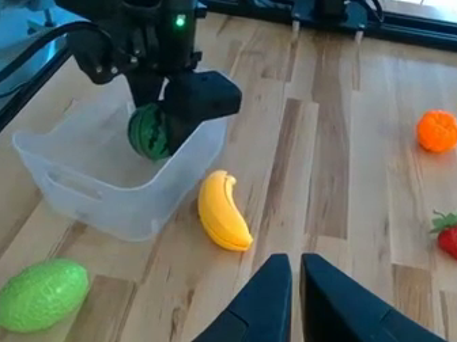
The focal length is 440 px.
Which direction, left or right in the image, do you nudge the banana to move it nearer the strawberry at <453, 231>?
right
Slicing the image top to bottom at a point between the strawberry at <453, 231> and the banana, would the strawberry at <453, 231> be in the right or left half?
right
